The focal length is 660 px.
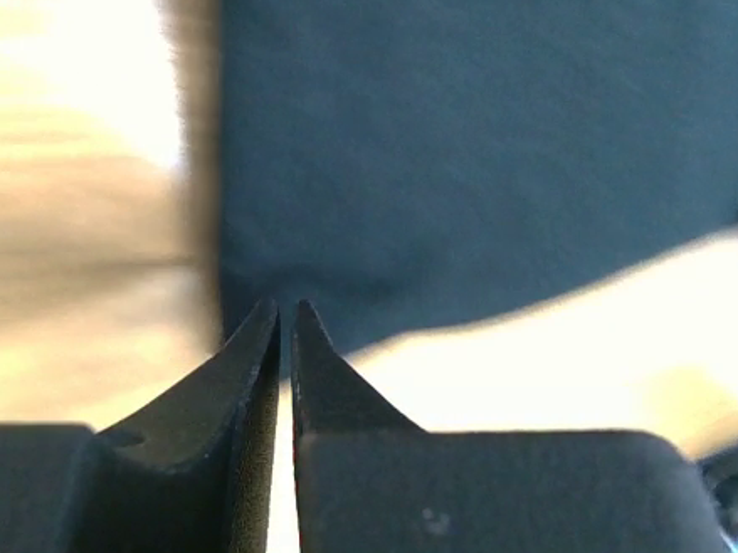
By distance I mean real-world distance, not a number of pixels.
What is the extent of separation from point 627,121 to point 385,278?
10.1 cm

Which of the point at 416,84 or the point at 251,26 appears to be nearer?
the point at 251,26

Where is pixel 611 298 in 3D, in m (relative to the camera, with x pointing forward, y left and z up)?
(0.293, -0.103, -0.009)

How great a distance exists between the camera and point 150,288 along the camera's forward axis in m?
0.17

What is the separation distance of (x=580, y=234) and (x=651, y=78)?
0.193 feet

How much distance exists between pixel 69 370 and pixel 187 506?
13.4cm

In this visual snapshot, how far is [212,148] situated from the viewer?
0.521ft

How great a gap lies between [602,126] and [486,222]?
0.170ft

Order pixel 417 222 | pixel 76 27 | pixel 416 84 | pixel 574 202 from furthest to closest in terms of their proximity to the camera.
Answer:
pixel 574 202
pixel 417 222
pixel 416 84
pixel 76 27

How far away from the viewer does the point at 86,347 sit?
0.17m

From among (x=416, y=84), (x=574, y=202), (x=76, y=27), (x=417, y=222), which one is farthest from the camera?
(x=574, y=202)

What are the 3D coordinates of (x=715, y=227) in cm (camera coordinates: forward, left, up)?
(29.8, -15.0, 2.2)

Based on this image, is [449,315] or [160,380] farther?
[449,315]

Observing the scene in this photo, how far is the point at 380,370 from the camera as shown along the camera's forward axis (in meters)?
0.23

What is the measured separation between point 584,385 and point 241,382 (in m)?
0.26

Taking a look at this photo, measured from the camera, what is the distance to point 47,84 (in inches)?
5.14

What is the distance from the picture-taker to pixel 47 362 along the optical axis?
0.530ft

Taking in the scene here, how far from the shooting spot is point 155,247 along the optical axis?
163mm

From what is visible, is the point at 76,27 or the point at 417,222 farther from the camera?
the point at 417,222

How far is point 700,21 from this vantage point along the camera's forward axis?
0.728 feet

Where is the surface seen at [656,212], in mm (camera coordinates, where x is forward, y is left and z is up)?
(268, -113, 26)

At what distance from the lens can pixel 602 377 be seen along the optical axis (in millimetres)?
327
